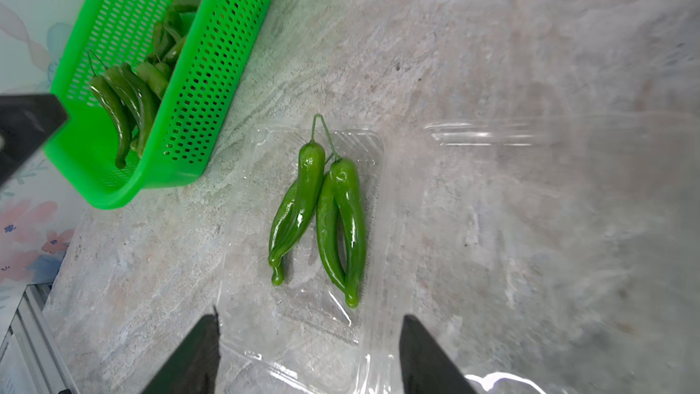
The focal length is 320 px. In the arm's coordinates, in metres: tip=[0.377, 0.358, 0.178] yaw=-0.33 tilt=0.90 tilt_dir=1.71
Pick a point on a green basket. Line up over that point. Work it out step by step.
Green basket: at (224, 30)
Spot straight below the gripper: (426, 290)
Gap right in the picture ≈ -0.164 m
Gap up in the picture ≈ 0.225 m
Picture right, in the arm's axes = (cos(yaw), sin(yaw)) = (cos(-0.33), sin(-0.33)) = (0.946, -0.324)
Picture up, in the arm's axes = (-sin(yaw), cos(yaw)) = (0.324, 0.946)
Move = gap right * picture right + gap up * picture up = -0.164 * (0.946, -0.324) + 0.225 * (0.324, 0.946) = (-0.082, 0.266) m
Goal = tip + move = (0.377, 0.358) + (-0.082, 0.266) = (0.295, 0.624) m
Length of the move = sqrt((-0.082)^2 + 0.266^2) = 0.278 m
Already lined up (within 0.02 m)? 0.278 >= 0.02, so no
